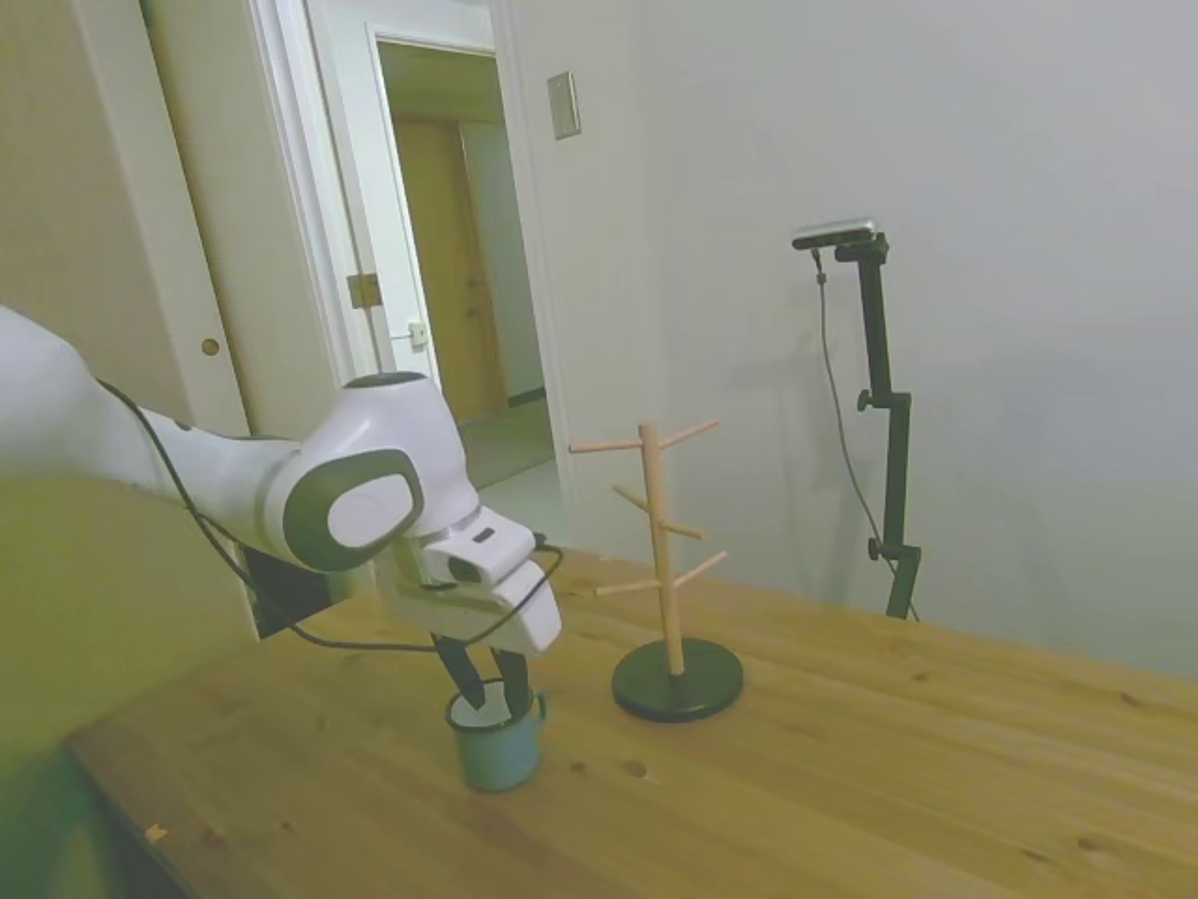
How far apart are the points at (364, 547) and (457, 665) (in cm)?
22.4
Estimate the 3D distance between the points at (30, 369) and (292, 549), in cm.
19.6
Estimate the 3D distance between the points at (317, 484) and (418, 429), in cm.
9.4
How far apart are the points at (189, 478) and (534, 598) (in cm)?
28.7
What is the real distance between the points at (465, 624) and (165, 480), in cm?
27.1
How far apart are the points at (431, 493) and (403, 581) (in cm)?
13.9
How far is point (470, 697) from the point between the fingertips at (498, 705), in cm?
2.9
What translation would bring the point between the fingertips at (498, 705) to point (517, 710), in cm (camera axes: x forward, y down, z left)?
-2.8, -0.4, -2.2
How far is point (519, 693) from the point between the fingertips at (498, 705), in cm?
4.4
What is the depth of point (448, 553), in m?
0.61
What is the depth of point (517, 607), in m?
0.61
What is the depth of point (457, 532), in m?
0.62
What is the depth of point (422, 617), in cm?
70.2
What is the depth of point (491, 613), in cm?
63.8
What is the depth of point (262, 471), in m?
0.56
